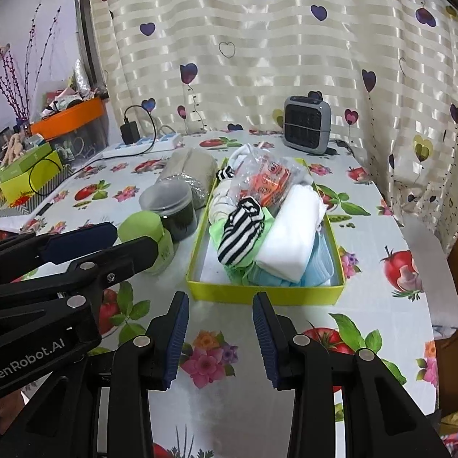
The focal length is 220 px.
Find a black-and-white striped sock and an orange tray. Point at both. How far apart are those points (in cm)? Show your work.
Black-and-white striped sock: at (245, 224), depth ≈ 21.1 cm
Orange tray: at (66, 121), depth ≈ 49.8 cm
Difference across the image ≈ 61.9 cm
Depth difference = 49.8 - 21.1 = 28.7 cm
Straight-line distance = √(difference across the image² + depth difference²) = √(61.9² + 28.7²) = 68.2 cm
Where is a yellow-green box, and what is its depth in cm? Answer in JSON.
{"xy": [202, 291], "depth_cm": 20.8}
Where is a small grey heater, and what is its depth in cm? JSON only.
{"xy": [307, 116], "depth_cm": 40.4}
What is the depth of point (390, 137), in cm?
38.2
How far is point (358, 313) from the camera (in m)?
0.19
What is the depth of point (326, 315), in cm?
19.3
